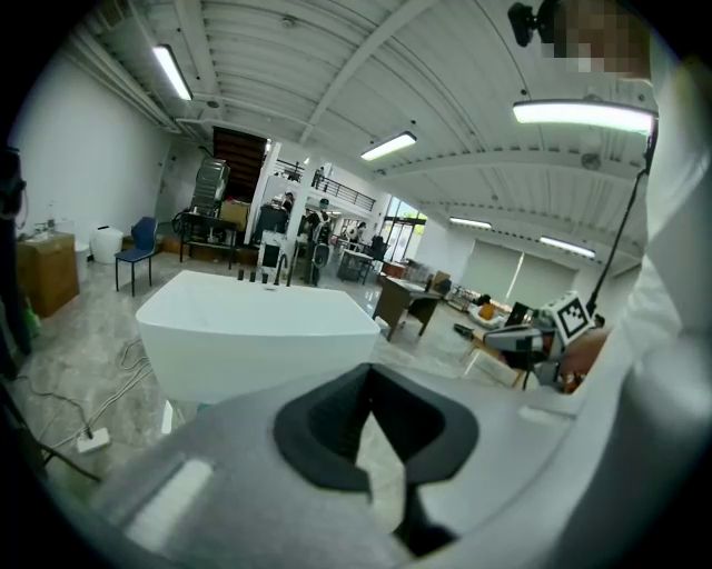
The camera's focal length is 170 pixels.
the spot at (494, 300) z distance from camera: 490 cm
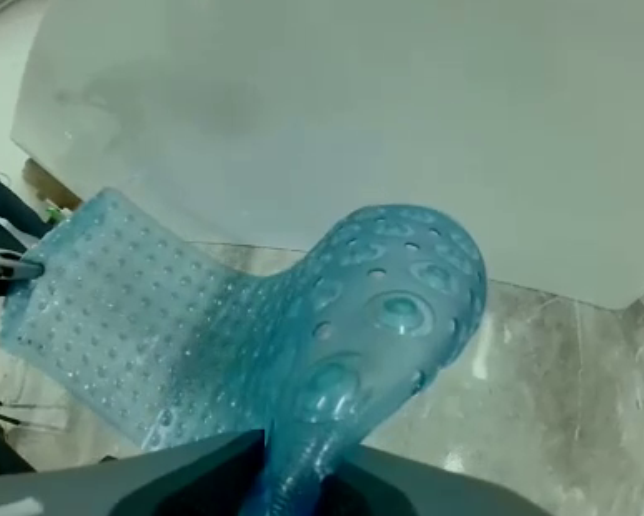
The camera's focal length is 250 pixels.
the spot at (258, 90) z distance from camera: 26 cm
